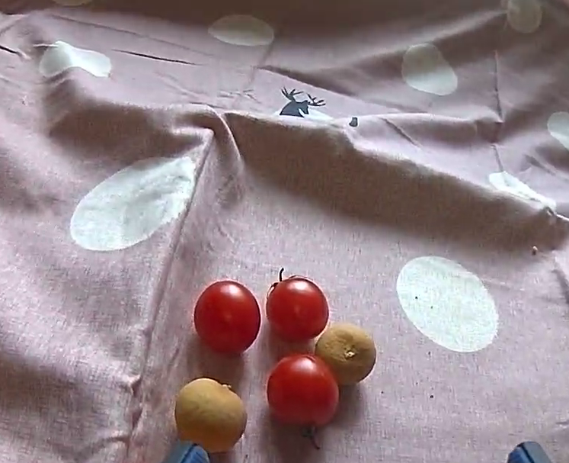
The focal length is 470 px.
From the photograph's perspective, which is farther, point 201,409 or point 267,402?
point 267,402

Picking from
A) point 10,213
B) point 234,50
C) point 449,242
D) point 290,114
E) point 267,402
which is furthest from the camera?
point 234,50

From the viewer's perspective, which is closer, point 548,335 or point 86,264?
point 86,264

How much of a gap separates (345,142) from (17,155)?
19.5 cm

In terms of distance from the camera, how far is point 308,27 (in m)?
0.47

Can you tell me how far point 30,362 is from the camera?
139 mm

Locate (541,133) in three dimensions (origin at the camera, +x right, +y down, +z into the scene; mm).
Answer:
(280, -122, 464)

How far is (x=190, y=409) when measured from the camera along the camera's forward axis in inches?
5.88

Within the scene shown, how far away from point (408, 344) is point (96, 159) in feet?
0.65

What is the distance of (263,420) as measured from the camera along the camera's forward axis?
173mm

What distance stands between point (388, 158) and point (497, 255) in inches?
3.84

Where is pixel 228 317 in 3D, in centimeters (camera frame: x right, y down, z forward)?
(-2.2, 3.3, 18.0)

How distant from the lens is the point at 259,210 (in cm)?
26.4

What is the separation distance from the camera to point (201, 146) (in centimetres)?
24.1

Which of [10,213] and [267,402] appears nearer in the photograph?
[267,402]

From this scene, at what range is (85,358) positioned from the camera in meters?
0.14

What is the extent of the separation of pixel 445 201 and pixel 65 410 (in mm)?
249

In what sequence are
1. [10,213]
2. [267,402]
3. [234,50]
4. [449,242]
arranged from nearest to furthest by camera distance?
[267,402] → [10,213] → [449,242] → [234,50]

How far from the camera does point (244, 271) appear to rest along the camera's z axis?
23.0 centimetres

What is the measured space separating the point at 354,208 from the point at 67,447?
0.21 meters

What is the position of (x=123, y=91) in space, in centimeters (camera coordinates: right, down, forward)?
(-11.6, -10.2, 31.0)

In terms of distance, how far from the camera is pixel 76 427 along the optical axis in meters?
0.13

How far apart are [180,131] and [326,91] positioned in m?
0.19
